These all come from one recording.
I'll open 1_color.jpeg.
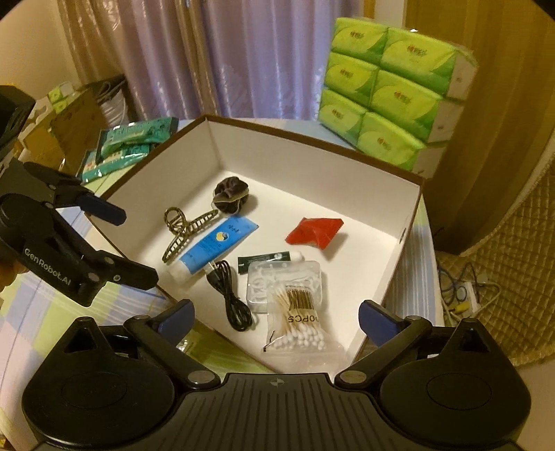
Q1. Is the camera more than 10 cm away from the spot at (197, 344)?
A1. Yes.

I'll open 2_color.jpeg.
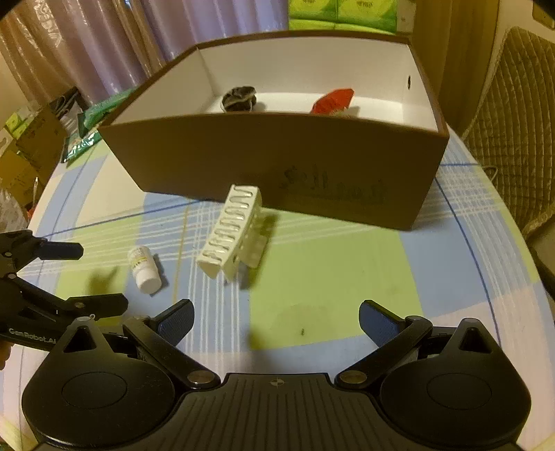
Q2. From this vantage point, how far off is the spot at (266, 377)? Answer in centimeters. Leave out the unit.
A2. 5.8

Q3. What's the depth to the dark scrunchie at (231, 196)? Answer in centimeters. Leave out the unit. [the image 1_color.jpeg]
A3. 35.7

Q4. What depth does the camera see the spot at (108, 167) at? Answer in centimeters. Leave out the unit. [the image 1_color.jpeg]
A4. 48.1

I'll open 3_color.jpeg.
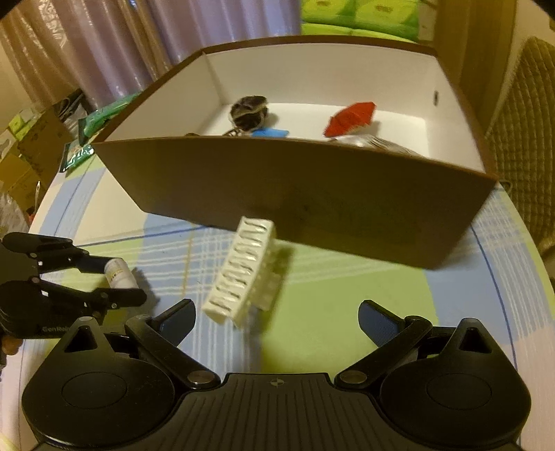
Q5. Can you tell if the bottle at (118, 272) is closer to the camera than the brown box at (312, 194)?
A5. No.

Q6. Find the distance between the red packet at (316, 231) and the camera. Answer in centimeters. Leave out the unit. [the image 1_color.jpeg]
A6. 31.6

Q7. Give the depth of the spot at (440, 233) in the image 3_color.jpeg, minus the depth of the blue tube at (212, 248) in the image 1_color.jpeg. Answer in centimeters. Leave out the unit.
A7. -18.1

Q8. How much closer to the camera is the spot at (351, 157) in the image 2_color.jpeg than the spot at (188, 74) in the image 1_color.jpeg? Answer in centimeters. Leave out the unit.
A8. 100.7

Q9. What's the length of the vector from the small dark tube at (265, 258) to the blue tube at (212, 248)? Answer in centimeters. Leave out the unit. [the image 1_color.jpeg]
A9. 7.3

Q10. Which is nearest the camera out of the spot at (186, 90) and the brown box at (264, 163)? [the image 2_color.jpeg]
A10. brown box at (264, 163)

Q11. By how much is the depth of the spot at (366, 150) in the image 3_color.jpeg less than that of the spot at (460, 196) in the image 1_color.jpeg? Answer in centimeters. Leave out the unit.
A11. 48.8

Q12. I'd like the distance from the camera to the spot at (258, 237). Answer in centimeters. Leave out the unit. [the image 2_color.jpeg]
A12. 24.6

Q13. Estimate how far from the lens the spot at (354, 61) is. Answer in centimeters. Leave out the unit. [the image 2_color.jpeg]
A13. 29.6

